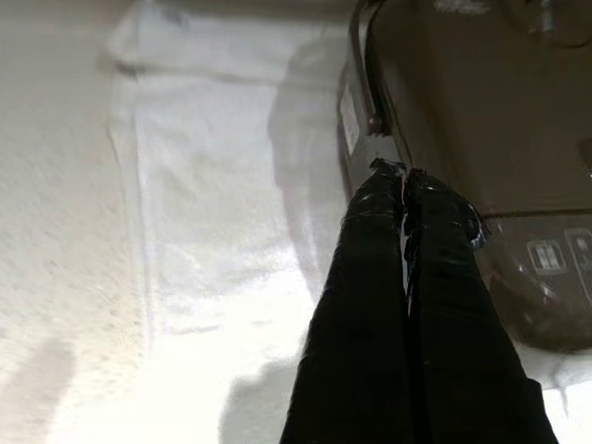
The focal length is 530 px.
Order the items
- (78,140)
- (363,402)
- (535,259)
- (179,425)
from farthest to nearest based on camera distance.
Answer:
(78,140) > (179,425) > (535,259) > (363,402)

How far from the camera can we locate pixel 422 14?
402 mm

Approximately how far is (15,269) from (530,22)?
469 millimetres

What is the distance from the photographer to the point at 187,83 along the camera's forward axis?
1.948ft

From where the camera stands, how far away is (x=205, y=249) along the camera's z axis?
19.61 inches

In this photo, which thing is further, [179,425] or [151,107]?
[151,107]

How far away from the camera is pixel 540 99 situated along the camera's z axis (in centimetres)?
38.2

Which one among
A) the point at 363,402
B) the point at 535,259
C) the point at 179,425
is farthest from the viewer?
the point at 179,425

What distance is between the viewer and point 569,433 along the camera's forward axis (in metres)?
0.449

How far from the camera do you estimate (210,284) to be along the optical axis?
48.0 centimetres

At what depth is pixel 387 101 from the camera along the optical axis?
0.400 metres

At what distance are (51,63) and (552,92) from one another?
492 millimetres

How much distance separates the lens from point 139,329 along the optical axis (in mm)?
449

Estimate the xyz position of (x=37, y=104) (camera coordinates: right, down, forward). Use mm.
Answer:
(-254, -116, 551)

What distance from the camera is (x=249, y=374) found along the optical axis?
441 millimetres

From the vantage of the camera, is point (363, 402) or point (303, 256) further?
point (303, 256)

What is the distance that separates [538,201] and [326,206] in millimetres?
243

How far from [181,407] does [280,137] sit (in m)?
0.293

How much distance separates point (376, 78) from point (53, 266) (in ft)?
1.017

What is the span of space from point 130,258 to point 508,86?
34.5 centimetres

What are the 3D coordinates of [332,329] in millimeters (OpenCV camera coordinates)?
(6, 18, 87)

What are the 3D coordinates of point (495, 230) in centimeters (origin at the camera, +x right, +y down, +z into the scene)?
(12.3, 0.5, 31.7)

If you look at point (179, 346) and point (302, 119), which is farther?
point (302, 119)
